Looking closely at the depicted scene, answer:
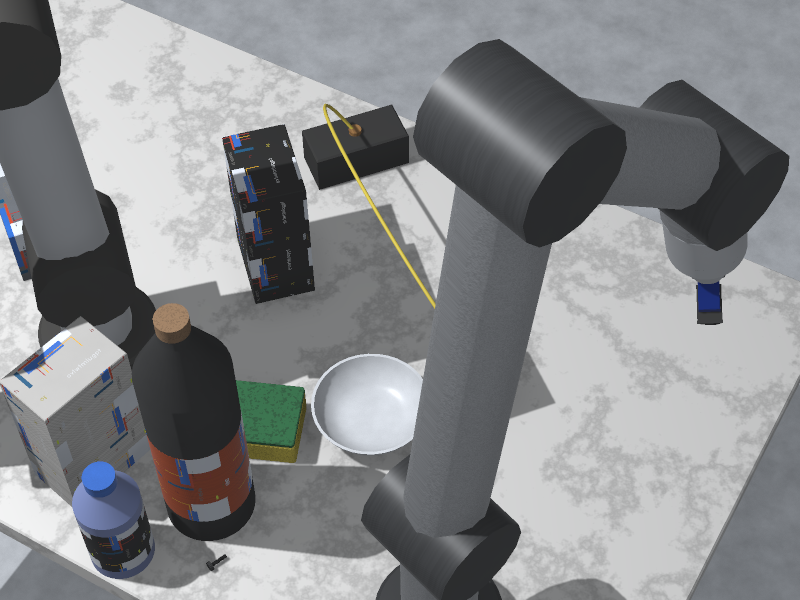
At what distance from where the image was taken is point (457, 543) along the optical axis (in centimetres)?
124.3

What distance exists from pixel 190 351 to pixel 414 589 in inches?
11.05

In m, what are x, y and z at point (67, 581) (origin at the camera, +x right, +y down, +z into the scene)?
(-0.514, 0.435, 2.404)

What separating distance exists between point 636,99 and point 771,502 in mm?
892

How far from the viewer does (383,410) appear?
1.594 m

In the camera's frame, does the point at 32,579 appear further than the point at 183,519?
Yes

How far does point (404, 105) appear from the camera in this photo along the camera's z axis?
9.823ft

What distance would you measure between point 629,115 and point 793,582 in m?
1.530

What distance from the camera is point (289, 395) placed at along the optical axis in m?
1.567

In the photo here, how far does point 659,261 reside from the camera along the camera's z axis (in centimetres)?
171.0

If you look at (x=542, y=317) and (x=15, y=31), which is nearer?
(x=15, y=31)

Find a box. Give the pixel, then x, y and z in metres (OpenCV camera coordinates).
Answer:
(270,212), at (-0.131, -0.088, 1.567)

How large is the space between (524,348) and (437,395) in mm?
78

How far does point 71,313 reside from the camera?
4.968ft

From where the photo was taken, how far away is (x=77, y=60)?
6.244ft

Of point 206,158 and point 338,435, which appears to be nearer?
point 338,435

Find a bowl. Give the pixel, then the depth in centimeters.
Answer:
(367, 404), 159.9 centimeters

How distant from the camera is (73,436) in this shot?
4.744 feet

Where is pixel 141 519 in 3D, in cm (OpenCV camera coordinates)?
(-23.9, 20.3, 144.0)
